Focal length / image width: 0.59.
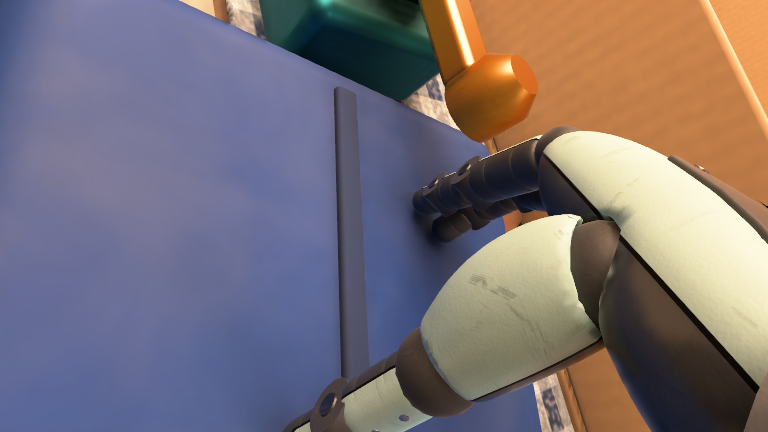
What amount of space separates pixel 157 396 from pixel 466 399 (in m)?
0.07

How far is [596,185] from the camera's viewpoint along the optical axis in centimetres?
8.3

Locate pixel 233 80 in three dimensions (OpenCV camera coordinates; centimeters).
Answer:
(-5.1, -4.6, 15.5)

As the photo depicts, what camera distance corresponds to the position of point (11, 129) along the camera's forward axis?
0.361ft

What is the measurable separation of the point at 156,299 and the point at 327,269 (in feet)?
0.17

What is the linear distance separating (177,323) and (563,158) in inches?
3.98

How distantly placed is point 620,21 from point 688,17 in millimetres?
32

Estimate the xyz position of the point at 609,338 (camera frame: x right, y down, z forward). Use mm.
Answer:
(33, 18, 66)

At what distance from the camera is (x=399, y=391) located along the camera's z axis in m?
0.09

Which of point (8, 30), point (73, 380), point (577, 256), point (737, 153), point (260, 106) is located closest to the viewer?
point (577, 256)

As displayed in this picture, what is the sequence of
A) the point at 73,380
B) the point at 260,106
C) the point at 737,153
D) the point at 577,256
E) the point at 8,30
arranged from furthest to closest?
the point at 737,153 > the point at 260,106 > the point at 8,30 > the point at 73,380 > the point at 577,256

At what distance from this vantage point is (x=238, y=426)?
0.386 ft

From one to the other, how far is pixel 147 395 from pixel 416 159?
0.447ft

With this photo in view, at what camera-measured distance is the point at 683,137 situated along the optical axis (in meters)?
0.22

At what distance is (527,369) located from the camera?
79mm

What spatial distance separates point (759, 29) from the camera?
756 millimetres

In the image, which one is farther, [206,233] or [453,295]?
[206,233]

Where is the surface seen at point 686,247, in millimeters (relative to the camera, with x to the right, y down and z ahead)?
(40, 4, 61)

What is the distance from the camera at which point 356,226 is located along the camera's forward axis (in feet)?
0.53

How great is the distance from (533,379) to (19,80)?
5.44 inches

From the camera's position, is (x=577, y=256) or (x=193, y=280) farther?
(x=193, y=280)

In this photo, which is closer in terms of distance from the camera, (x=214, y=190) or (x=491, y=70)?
(x=214, y=190)

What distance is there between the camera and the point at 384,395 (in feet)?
0.31
